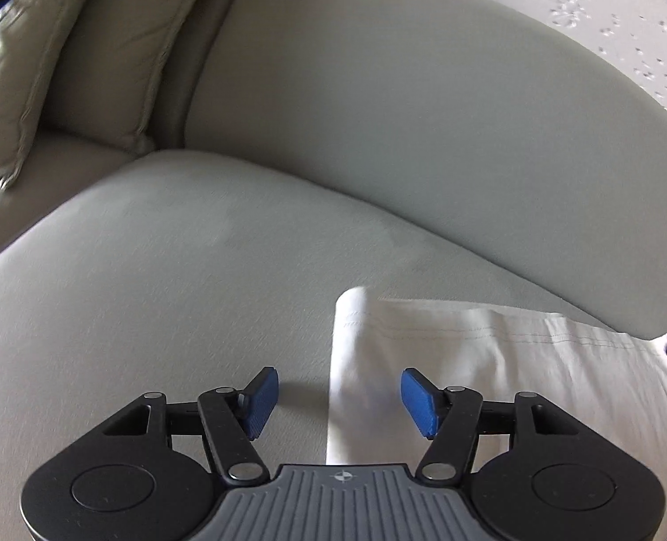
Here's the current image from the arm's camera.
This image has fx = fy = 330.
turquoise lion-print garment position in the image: Not in view.
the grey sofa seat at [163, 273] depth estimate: 195 mm.
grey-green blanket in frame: NO.
